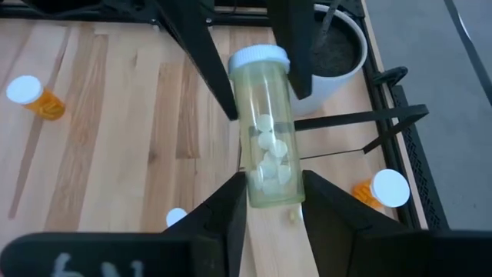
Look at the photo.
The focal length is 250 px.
1. Width of the pale yellow bottle located at (258, 62) greater than 10 millimetres? True or false?
True
2. What distance separates the pale yellow bottle located at (258, 62) from the camera? No need to be exact.
101 millimetres
3. Is the orange bottle located at (28, 93) or the cap located at (390, 189) the nearer one?
The cap
4. What would the pale yellow bottle located at (258, 62) measure tip to tip? No need to be exact.
63 millimetres
